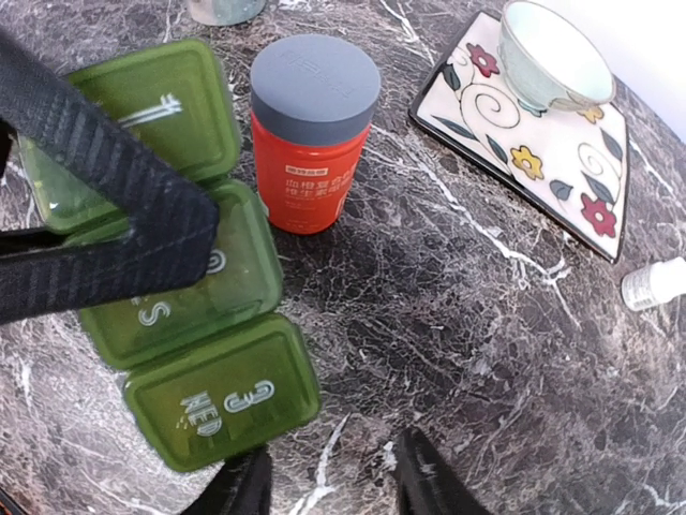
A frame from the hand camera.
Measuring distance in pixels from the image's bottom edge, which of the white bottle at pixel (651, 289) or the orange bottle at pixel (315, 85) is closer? the white bottle
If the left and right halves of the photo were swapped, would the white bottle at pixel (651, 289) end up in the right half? no
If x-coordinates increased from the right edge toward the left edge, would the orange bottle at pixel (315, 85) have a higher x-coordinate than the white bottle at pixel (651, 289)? yes
